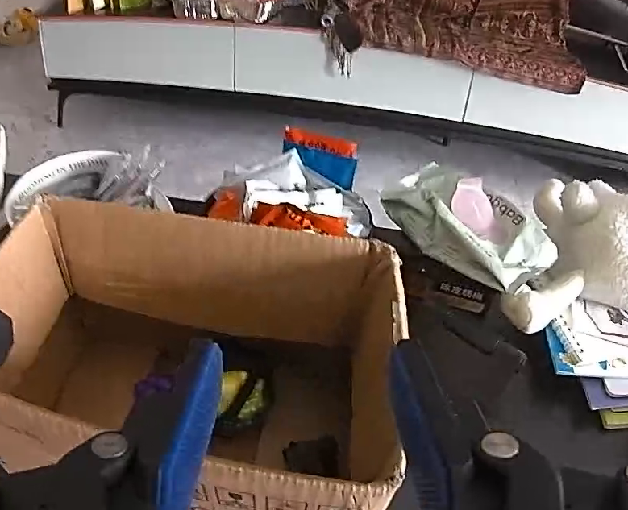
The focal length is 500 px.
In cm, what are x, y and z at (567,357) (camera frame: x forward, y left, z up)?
(38.4, -21.9, -9.2)

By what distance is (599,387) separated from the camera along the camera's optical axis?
370 millimetres

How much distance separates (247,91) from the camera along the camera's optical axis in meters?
1.331

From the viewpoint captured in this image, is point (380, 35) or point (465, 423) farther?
point (380, 35)

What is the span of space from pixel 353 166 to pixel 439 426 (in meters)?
0.367

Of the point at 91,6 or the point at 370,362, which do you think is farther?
the point at 91,6

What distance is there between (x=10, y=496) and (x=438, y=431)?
7.8 cm

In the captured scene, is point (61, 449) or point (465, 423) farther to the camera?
point (61, 449)

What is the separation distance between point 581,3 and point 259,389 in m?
1.511

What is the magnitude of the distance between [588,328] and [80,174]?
0.527m

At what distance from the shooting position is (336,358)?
32.0 centimetres

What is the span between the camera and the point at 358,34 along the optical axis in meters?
1.175

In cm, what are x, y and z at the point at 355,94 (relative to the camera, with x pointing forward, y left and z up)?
(129.4, -11.3, 43.4)

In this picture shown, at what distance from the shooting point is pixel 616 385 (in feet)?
1.194

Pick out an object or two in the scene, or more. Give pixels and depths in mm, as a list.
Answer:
- yellow-and-black ball [242, 396]: 312 mm
- open cardboard box [189, 274]: 305 mm

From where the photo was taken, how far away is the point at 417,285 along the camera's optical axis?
1.396 ft

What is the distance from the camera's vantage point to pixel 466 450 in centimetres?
8.0

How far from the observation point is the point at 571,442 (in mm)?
349
